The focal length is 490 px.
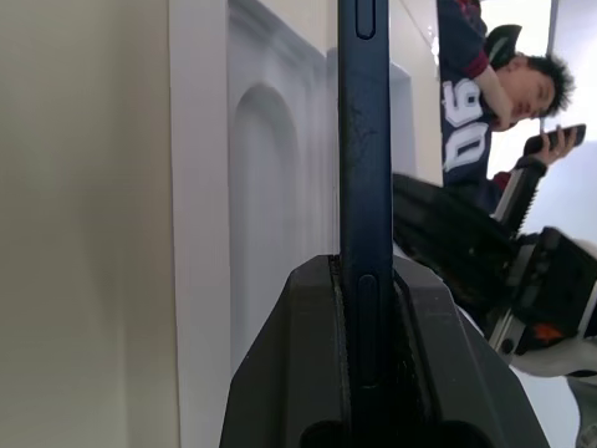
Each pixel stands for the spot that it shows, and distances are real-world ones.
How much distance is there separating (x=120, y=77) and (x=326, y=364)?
114mm

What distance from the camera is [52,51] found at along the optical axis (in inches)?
4.85

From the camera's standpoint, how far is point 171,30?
15.8 cm

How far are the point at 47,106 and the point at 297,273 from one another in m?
0.080

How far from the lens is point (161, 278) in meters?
0.153

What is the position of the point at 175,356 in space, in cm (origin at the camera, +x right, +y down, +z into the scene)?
(-4.0, 4.3, 15.9)

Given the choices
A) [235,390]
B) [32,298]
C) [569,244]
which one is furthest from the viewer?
[569,244]

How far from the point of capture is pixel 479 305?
0.630 ft

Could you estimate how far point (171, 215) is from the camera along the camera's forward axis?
15.8cm

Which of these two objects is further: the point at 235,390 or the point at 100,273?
the point at 100,273

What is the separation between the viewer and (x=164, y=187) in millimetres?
156

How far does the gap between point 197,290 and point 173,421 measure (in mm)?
44

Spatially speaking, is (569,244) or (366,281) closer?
(366,281)

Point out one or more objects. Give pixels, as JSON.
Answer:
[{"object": "person", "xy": [478, 102]}]

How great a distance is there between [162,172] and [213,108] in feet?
0.084

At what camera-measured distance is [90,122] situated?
0.133 m

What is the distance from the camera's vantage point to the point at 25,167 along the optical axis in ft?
0.379

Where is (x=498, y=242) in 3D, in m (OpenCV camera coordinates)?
(0.079, 0.007, 0.190)
